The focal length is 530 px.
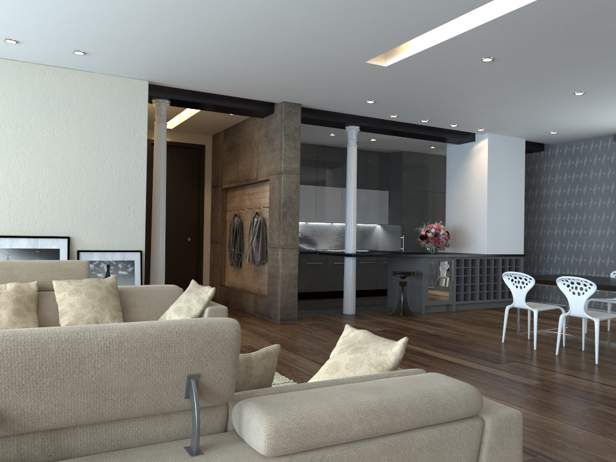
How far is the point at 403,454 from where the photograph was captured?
161 cm

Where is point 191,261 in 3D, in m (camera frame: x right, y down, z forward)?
(-2.10, 0.56, 9.63)

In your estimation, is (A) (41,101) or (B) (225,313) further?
(A) (41,101)

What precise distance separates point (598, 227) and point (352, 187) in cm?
448

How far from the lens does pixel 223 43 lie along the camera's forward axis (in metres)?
5.05

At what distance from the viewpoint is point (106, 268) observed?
6.03 meters

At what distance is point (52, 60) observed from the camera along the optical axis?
5637 millimetres

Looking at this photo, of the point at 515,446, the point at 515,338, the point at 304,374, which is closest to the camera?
the point at 515,446

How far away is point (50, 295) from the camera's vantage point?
4391mm

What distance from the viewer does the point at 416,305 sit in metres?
8.52

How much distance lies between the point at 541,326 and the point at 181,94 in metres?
5.72

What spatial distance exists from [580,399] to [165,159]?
528cm

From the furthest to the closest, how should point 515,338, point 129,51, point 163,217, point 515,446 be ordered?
1. point 163,217
2. point 515,338
3. point 129,51
4. point 515,446

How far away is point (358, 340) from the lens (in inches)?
96.9

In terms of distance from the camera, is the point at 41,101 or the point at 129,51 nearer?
the point at 129,51

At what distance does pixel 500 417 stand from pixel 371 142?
8649mm

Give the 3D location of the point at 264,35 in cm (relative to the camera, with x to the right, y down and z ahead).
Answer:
(-39, -177, 482)

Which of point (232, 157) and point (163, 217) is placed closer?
point (163, 217)

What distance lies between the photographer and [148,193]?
361 inches

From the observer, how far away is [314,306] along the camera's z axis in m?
9.05

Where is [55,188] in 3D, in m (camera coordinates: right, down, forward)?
(-2.76, -0.46, 5.83)

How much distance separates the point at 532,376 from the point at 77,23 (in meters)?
5.00

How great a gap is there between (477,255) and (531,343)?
2.91 metres
